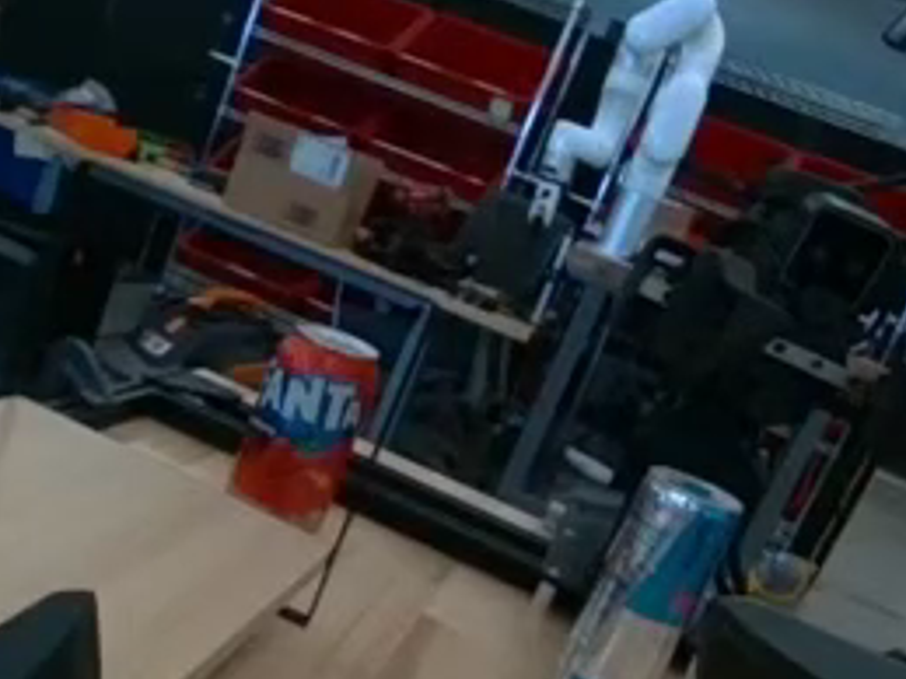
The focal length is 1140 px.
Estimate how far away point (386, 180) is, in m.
3.172
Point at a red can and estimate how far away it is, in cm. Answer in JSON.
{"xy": [323, 379], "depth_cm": 66.5}
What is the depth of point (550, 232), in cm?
291.2
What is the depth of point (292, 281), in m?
3.418
